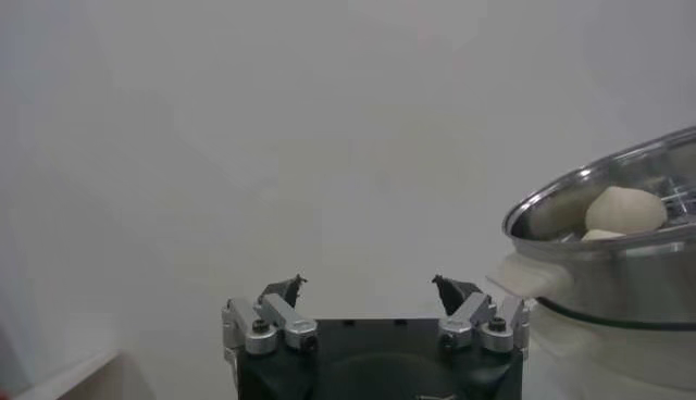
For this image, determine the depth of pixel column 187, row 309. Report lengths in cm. 65.5 cm
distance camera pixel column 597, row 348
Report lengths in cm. 29.6 cm
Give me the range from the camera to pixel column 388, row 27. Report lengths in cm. 60.4 cm
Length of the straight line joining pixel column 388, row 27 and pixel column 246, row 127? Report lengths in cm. 29.7 cm
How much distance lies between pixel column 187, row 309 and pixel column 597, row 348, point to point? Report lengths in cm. 62.5 cm
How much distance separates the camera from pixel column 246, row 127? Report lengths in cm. 62.0 cm
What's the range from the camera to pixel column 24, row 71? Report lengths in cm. 60.2 cm
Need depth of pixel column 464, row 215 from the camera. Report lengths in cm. 64.5 cm
